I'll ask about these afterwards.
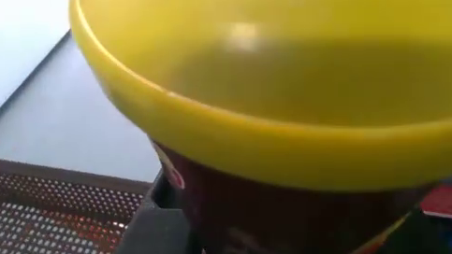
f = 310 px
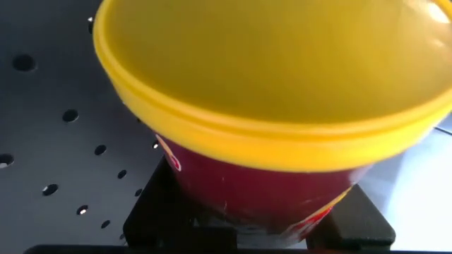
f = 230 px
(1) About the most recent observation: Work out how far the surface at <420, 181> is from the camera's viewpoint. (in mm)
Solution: 244
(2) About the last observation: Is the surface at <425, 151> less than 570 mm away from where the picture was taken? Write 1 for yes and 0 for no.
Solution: 1
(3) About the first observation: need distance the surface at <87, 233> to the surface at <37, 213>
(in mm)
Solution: 84
